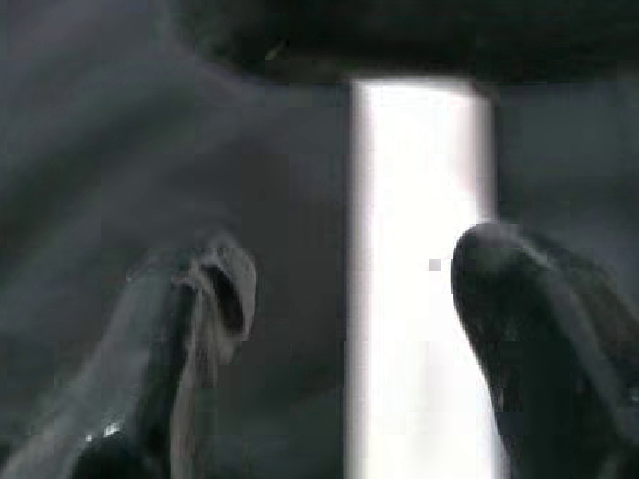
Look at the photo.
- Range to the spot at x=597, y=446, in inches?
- 2.5 inches.
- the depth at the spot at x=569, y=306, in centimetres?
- 7.0 centimetres.
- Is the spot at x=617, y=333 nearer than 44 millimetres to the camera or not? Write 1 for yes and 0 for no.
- 0
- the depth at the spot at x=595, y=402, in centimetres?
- 6.4 centimetres.
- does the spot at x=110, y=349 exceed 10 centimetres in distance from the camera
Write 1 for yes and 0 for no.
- 0
